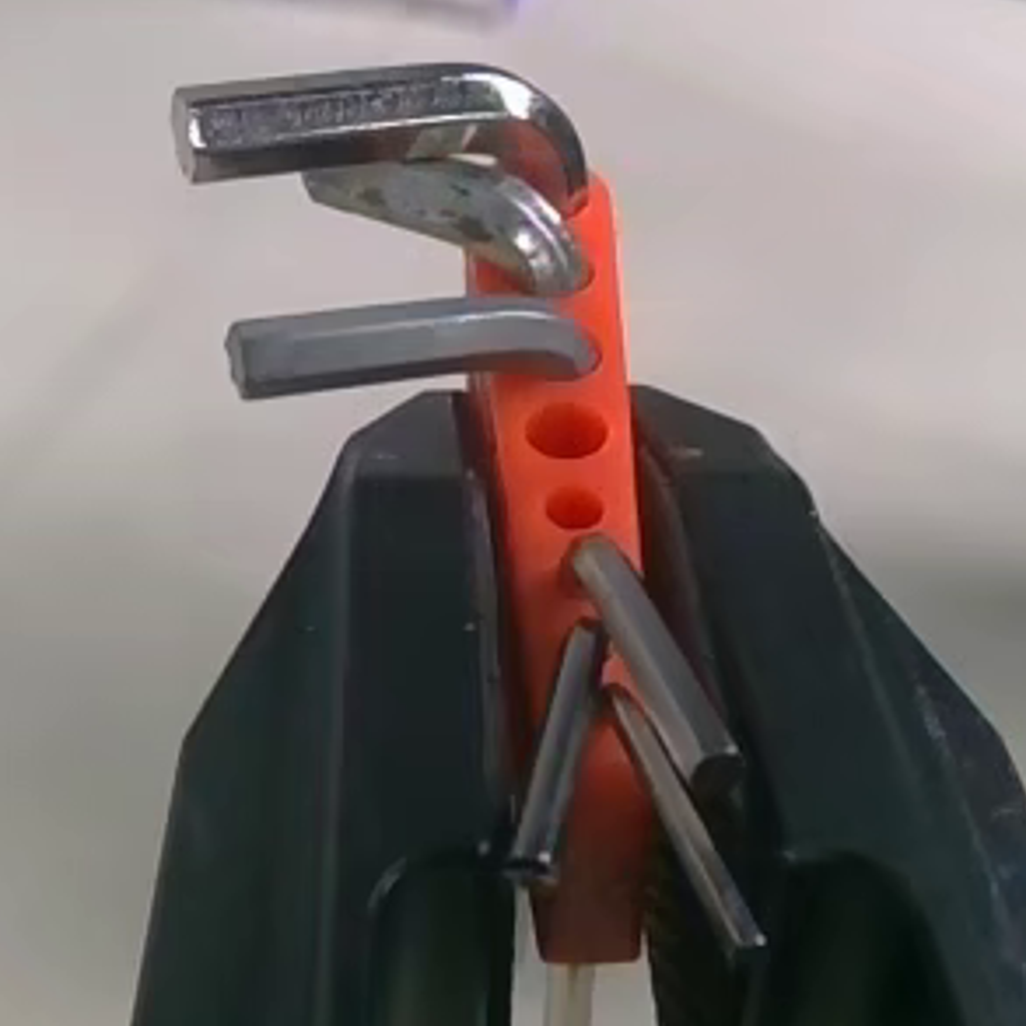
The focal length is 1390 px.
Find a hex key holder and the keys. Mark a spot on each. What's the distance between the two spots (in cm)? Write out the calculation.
Hex key holder: pixel (555, 467), depth ≈ 7.8 cm
Keys: pixel (369, 124), depth ≈ 8.2 cm
Gap in the image plane ≈ 2.2 cm
Depth gap = 8.2 − 7.8 = 0.4 cm
Total distance = √(gap in the image plane² + depth gap²) = √(2.2² + 0.4²) = 2.2 cm
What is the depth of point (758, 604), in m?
0.070
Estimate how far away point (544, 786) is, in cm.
6.6
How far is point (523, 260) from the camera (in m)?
0.081
